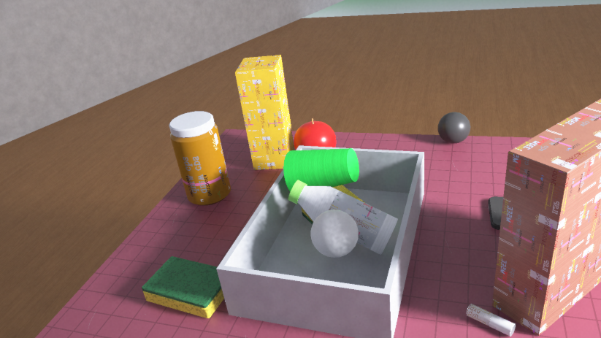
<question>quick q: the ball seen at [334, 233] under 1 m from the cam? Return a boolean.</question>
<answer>true</answer>
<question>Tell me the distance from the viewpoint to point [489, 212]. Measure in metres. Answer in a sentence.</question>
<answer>It's about 0.718 m away.</answer>
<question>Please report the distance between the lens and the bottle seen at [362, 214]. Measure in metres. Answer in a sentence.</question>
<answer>It's 0.627 m away.</answer>
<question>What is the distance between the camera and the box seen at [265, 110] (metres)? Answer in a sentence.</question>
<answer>Its depth is about 0.848 m.</answer>
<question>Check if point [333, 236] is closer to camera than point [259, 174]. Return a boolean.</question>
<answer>true</answer>
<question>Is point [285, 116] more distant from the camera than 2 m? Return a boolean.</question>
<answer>false</answer>
